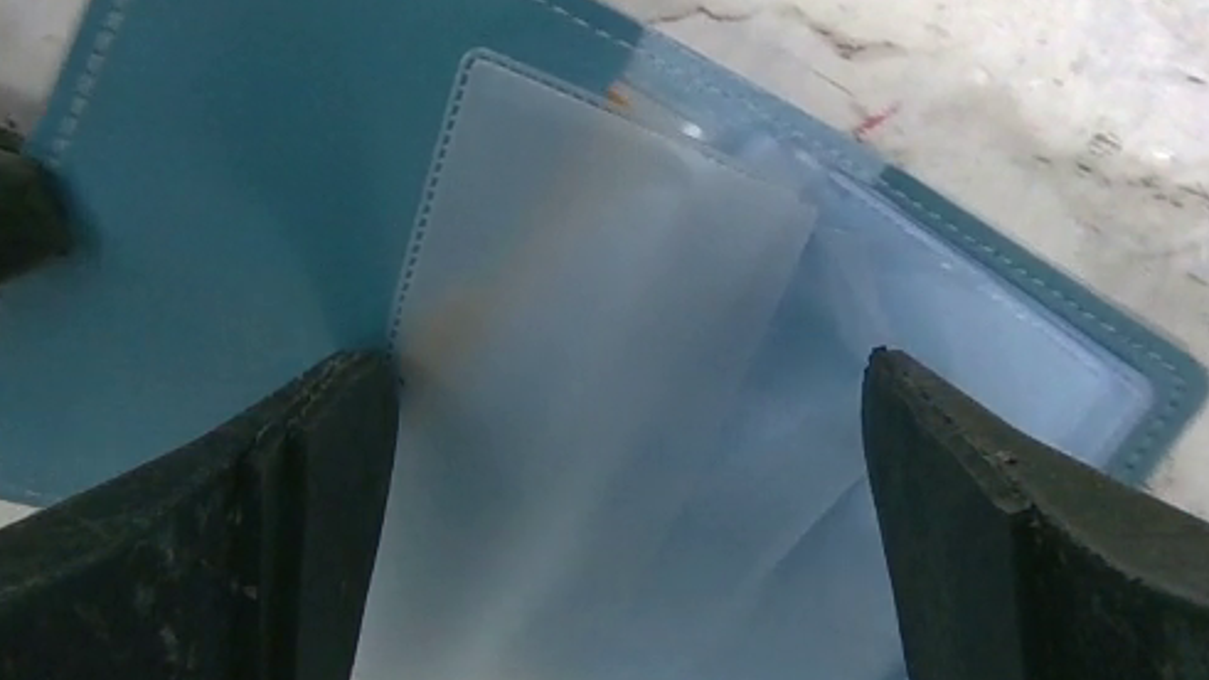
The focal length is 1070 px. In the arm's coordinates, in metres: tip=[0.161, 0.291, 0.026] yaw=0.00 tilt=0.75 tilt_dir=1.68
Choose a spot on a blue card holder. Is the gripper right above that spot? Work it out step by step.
Blue card holder: at (299, 11)
Going straight down, the gripper lands at: (626, 375)
Gap right in the image ≈ -0.036 m
Gap up in the image ≈ 0.049 m
Image right, in the arm's axes = (cos(yaw), sin(yaw)) = (cos(0.00), sin(0.00)) = (1.000, 0.000)
Image up, in the arm's axes = (-sin(yaw), cos(yaw)) = (0.000, 1.000)
Move = gap right × image right + gap up × image up = -0.036 × (1.000, 0.000) + 0.049 × (0.000, 1.000) = (-0.036, 0.049) m
New position = tip + move = (0.161, 0.291) + (-0.036, 0.049) = (0.125, 0.340) m
Distance to move = √((-0.036)² + 0.049²) = 0.061 m
Lined up (within 0.02 m)? 0.061 ≥ 0.02, so no
